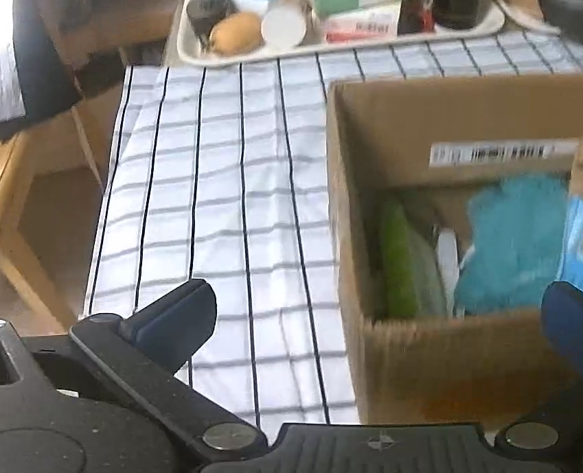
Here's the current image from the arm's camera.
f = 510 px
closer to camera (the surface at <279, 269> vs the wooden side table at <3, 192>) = surface at <279, 269>
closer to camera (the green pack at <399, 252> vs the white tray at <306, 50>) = green pack
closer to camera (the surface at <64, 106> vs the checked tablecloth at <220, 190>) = checked tablecloth at <220, 190>
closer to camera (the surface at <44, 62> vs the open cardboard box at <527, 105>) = open cardboard box at <527, 105>
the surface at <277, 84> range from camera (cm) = 55.7
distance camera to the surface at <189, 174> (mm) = 487
